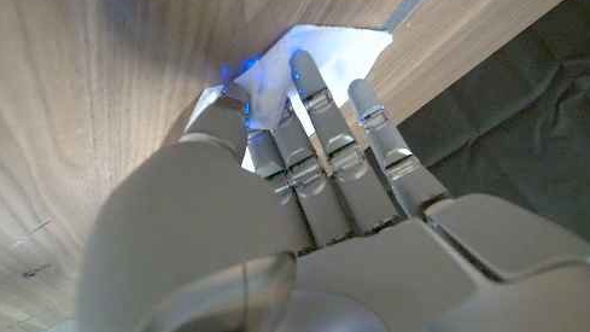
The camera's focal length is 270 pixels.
[request] How distant is the point at (583, 170) from the point at (589, 135)? Answer in mm. Format: JSON
[reply] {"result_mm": 42}
[request] Taking depth into account, what's the distance between the point at (589, 64) and the point at (518, 106)? Answer in mm. Format: JSON
[reply] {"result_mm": 78}
[request] Estimate the camera's range to the point at (560, 116). Answer in mm. Format: JSON
[reply] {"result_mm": 348}
[request] Please compute the straight-line distance between the point at (509, 70) and the point at (560, 116). Answer in mm. Format: JSON
[reply] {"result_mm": 84}
[request] Estimate how far from the lens the point at (589, 64) is. Answer in mm. Format: JSON
[reply] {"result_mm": 324}
